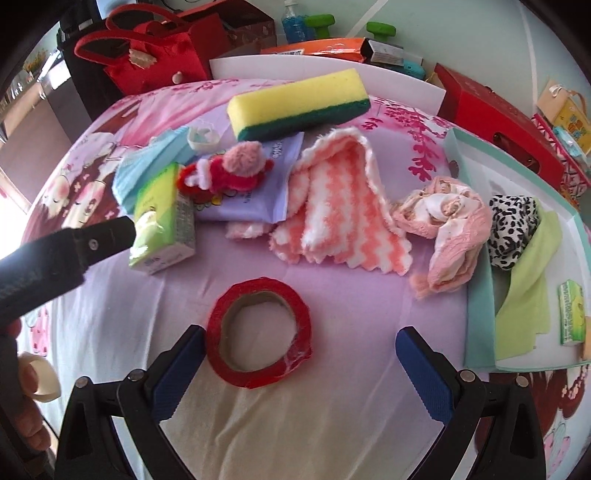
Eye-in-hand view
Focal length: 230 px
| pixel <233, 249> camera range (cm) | 13.9 |
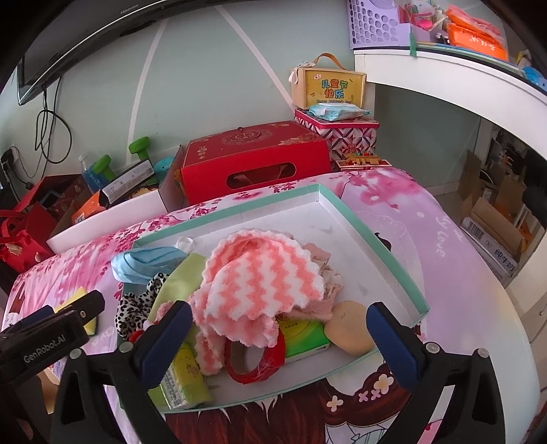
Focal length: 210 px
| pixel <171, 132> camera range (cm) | 53.5 |
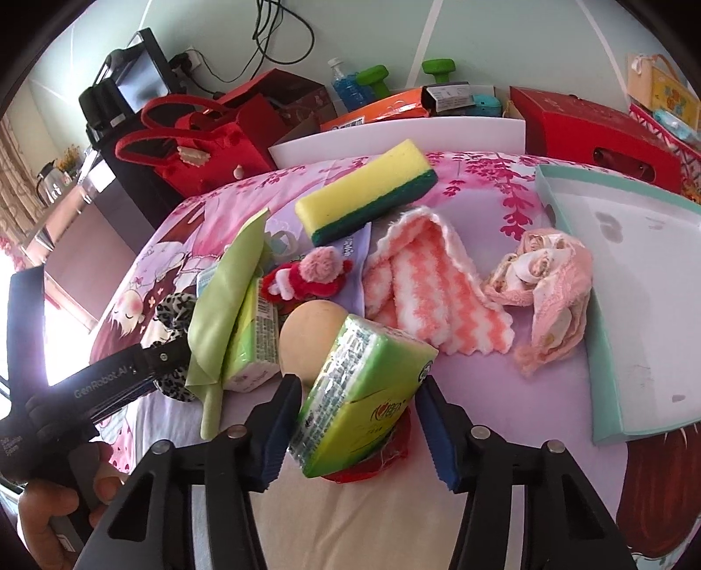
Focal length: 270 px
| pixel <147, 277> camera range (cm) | 29.8 |
